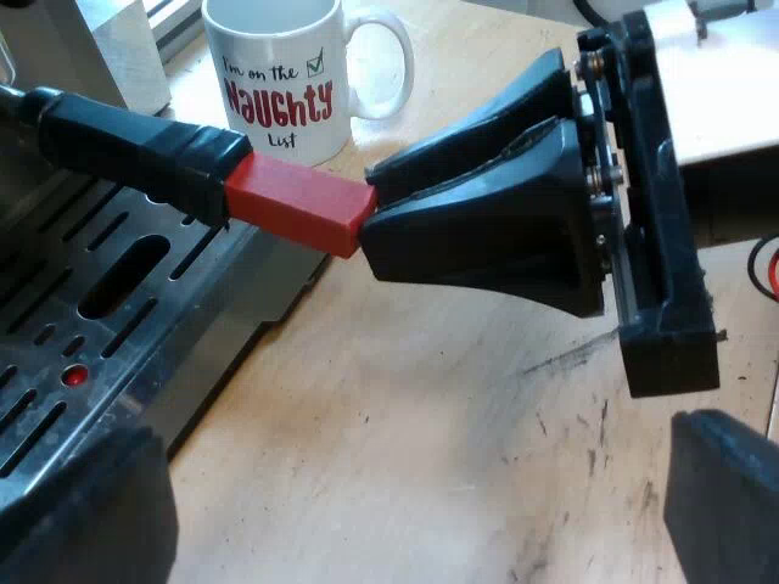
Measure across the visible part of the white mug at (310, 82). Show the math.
True size: about 12.2 cm
Opposite edges: (219, 82), (412, 82)
Size in the image = 412 - 219 = 193 px
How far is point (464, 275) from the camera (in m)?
0.223
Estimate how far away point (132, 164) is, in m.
0.248
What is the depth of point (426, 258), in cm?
22.1
